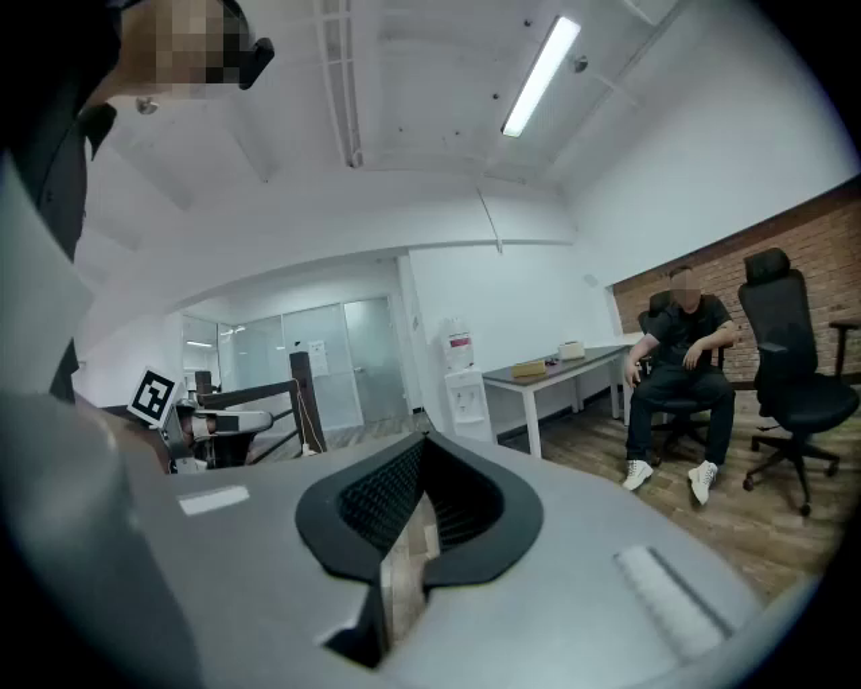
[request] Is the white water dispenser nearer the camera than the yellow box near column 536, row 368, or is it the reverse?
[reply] The yellow box is nearer the lens.
